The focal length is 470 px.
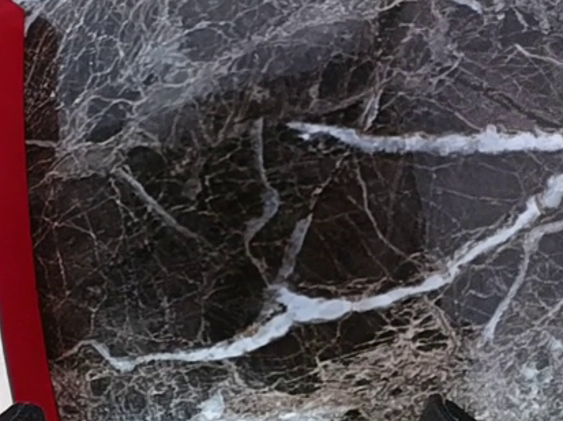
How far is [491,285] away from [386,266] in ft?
0.096

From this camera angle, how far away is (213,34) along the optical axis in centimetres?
12.2

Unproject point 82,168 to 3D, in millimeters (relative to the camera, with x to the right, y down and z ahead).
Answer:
(-58, -12, 127)

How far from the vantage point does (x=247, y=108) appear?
0.121 meters

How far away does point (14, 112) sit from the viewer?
0.124 m

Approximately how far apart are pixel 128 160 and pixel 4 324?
2.32 inches

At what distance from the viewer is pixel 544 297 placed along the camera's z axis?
112 mm

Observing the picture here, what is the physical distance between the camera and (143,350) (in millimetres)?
124

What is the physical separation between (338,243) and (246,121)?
4.0cm

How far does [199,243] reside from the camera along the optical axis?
0.123 metres

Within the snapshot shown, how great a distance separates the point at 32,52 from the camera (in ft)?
0.424

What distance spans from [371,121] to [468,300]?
5.3 centimetres

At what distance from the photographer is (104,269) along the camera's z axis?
126 millimetres

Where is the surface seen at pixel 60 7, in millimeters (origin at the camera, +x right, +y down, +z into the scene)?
(-70, -66, 128)

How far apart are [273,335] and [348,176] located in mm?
46

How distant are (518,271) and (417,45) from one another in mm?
65

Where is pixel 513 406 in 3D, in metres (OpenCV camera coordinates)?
(0.066, 0.054, 0.112)

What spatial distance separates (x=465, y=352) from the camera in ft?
0.375
